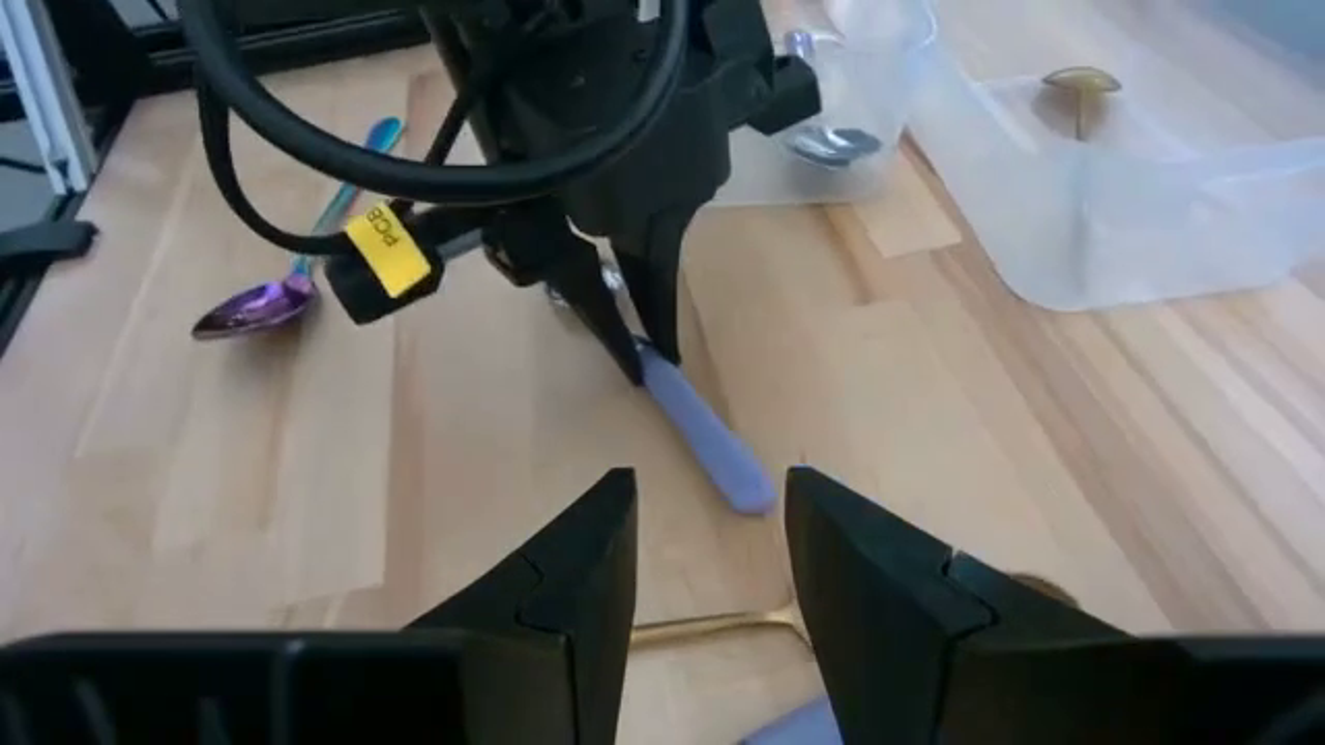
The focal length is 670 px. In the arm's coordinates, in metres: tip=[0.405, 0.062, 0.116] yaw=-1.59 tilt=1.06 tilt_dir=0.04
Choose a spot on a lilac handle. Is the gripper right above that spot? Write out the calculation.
Lilac handle: pixel (725, 454)
Spot straight below the gripper: (730, 699)
Error right in the picture ~ 0.004 m
Error up in the picture ~ 0.085 m
Picture right, in the arm's axes = (cos(yaw), sin(yaw)) = (cos(-1.59), sin(-1.59)) = (-0.019, -1.000)
Picture up, in the arm's axes = (-sin(yaw), cos(yaw)) = (1.000, -0.019)
Move = error right * picture right + error up * picture up = 0.004 * (-0.019, -1.000) + 0.085 * (1.000, -0.019) = (0.085, -0.006) m
New position = tip + move = (0.405, 0.062) + (0.085, -0.006) = (0.490, 0.056) m
Distance to move = sqrt(0.085**2 + (-0.006)**2) = 0.085 m
Lined up (within 0.02 m)? 0.085 >= 0.02, so no
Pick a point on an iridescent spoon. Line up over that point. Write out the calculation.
Iridescent spoon: pixel (274, 303)
Spot straight below the gripper: (730, 699)
Error right in the picture ~ -0.204 m
Error up in the picture ~ 0.173 m
Picture right, in the arm's axes = (cos(yaw), sin(yaw)) = (cos(-1.59), sin(-1.59)) = (-0.019, -1.000)
Picture up, in the arm's axes = (-sin(yaw), cos(yaw)) = (1.000, -0.019)
Move = error right * picture right + error up * picture up = -0.204 * (-0.019, -1.000) + 0.173 * (1.000, -0.019) = (0.177, 0.201) m
New position = tip + move = (0.405, 0.062) + (0.177, 0.201) = (0.582, 0.263) m
Distance to move = sqrt(0.177**2 + 0.201**2) = 0.268 m
Lined up before moving (within 0.02 m)? 0.268 >= 0.02, so no
